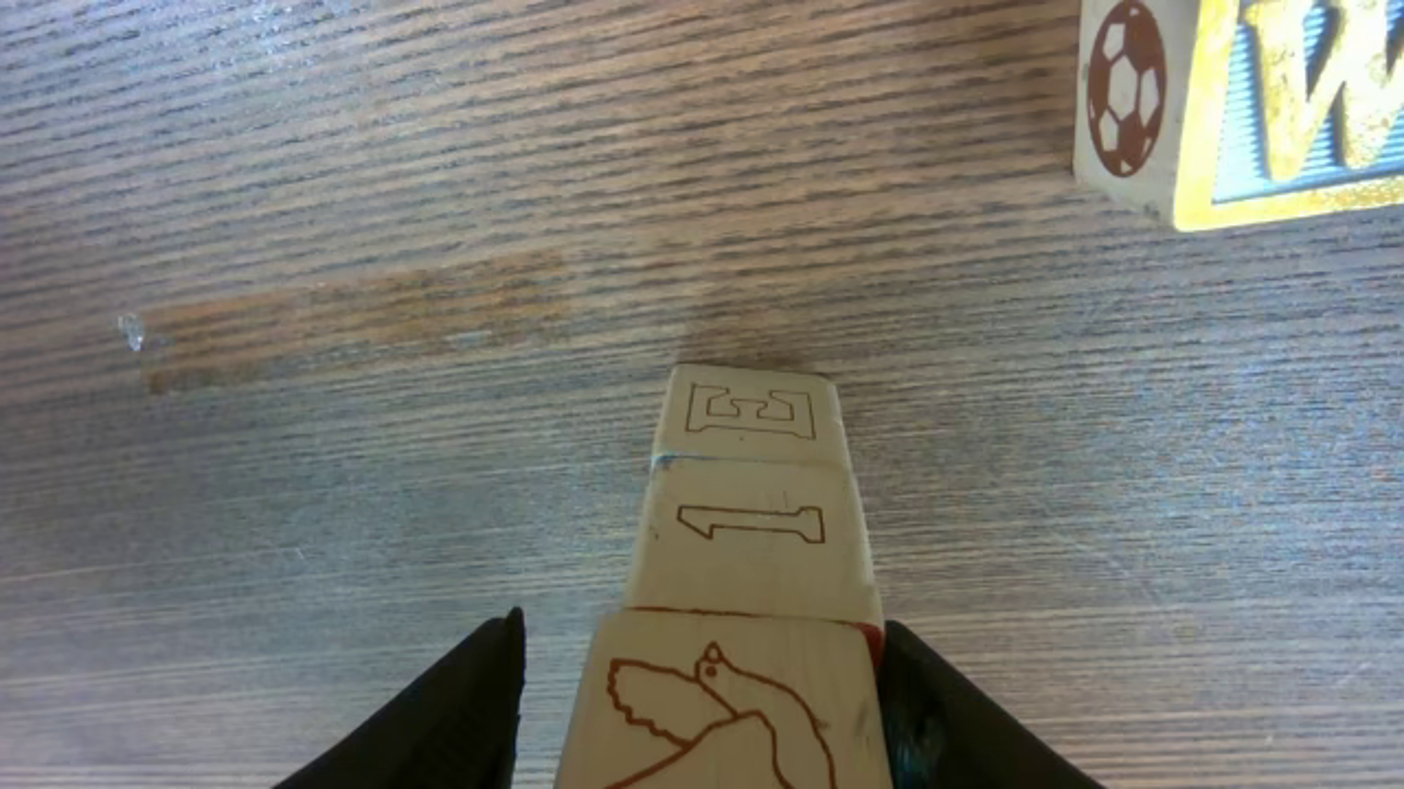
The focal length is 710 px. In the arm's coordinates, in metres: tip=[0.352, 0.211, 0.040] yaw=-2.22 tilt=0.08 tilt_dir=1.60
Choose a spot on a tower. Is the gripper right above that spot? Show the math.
Tower: pixel (742, 527)
Where the gripper would land: (713, 449)
Gap right in the picture ≈ 0.007 m
Gap up in the picture ≈ 0.018 m, ignoring height (the point only appears below the landing spot because of the viewpoint)
Picture right, in the arm's axes = (cos(yaw), sin(yaw)) = (cos(-2.22), sin(-2.22)) = (-0.605, -0.797)
Picture up, in the arm's axes = (-sin(yaw), cos(yaw)) = (0.797, -0.605)
Move = gap right × picture right + gap up × picture up = 0.007 × (-0.605, -0.797) + 0.018 × (0.797, -0.605) = (0.010, -0.016) m
Goal = tip + move = (0.352, 0.211) + (0.010, -0.016) = (0.362, 0.195) m
Length of the move = √(0.010² + (-0.016)²) = 0.019 m
Lined up (within 0.02 m)? 0.019 < 0.02, so yes
